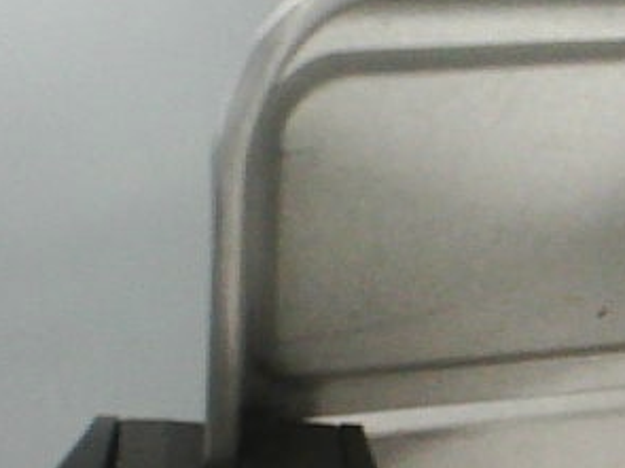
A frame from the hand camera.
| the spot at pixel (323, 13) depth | 4.6in |
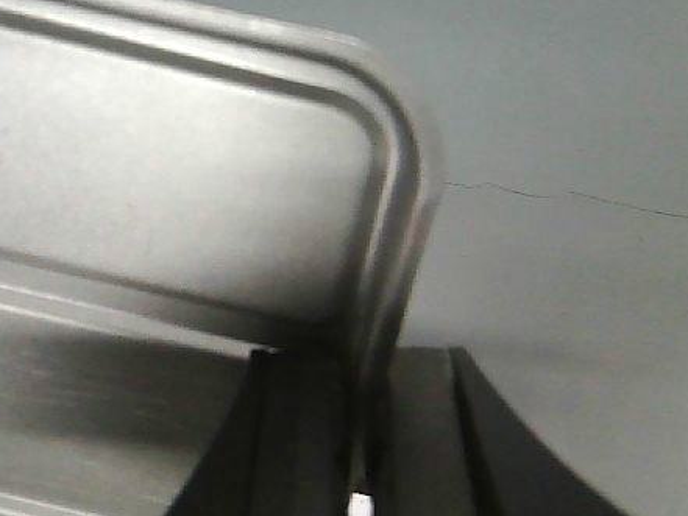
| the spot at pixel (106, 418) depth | 5.5in |
